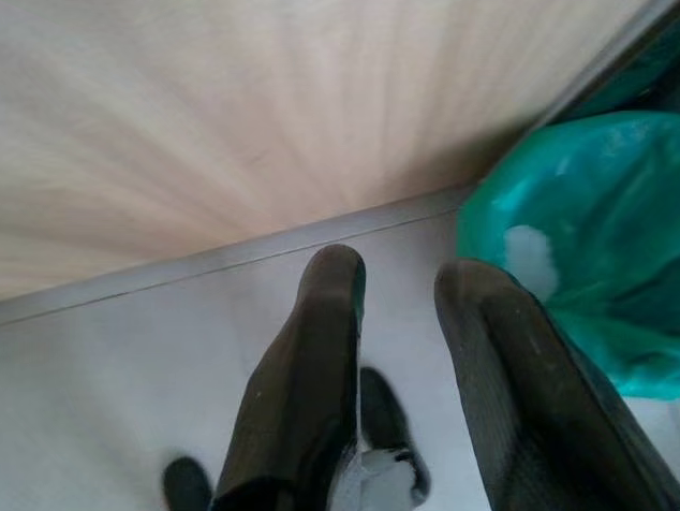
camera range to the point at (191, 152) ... 11 inches.
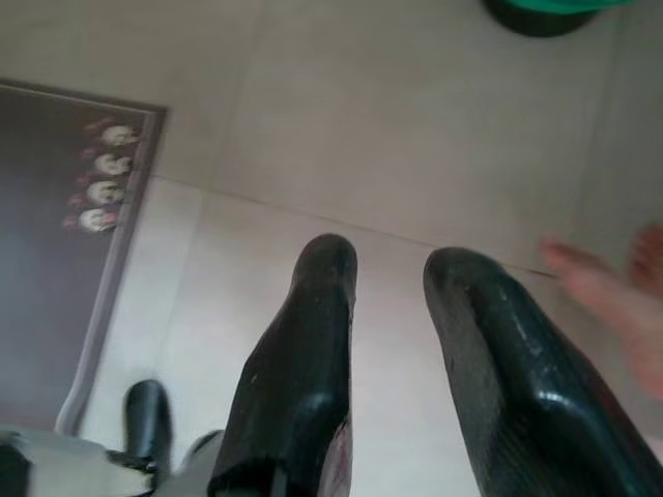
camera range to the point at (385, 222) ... 27 inches.
